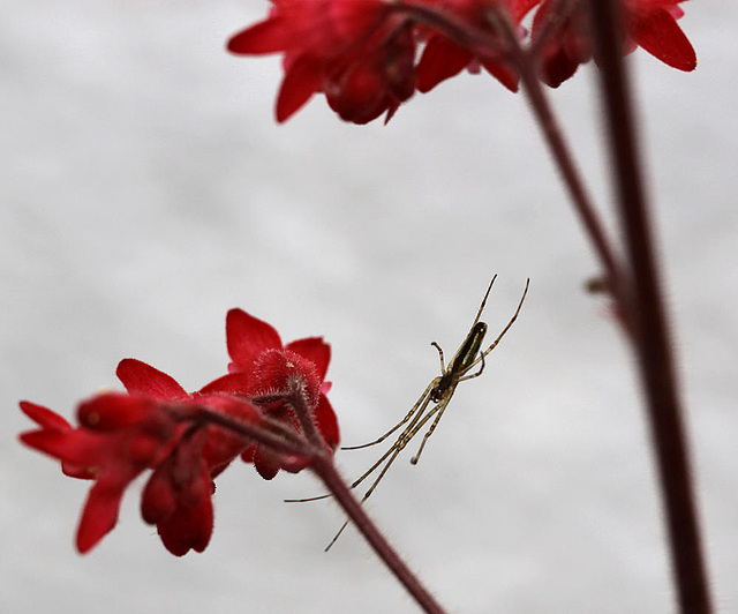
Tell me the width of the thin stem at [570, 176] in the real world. 0.1 cm
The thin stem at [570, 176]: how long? 2.1 cm
